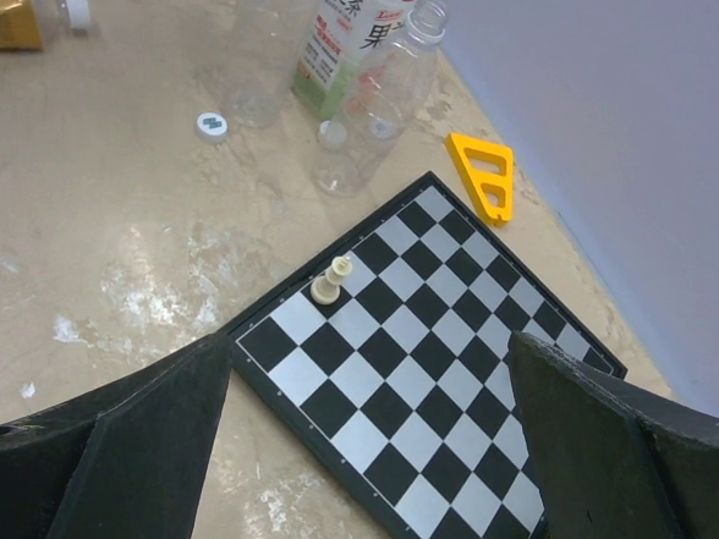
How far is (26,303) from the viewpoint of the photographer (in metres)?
0.357

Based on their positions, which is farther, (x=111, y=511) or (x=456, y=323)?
(x=456, y=323)

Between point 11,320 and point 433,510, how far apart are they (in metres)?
0.346

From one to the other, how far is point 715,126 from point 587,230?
18.3 cm

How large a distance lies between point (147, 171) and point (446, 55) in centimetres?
48.3

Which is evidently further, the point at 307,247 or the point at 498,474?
the point at 307,247

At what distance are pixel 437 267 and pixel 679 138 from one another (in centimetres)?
31.0

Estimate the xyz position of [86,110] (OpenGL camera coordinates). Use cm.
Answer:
(-25.2, 14.6, -45.1)

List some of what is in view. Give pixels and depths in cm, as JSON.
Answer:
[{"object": "green label", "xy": [351, 34], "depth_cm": 46.1}, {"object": "chessboard", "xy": [461, 389], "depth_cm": 43.2}]

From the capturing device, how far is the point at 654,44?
1.696 ft

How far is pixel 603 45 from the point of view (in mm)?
561

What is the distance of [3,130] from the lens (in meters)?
0.413

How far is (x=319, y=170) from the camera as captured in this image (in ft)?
1.646

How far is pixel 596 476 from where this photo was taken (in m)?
0.089

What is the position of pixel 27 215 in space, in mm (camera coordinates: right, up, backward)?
(-264, 43, -387)

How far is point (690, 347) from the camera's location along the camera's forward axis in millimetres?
564

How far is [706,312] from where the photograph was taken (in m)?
0.540

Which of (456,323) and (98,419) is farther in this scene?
(456,323)
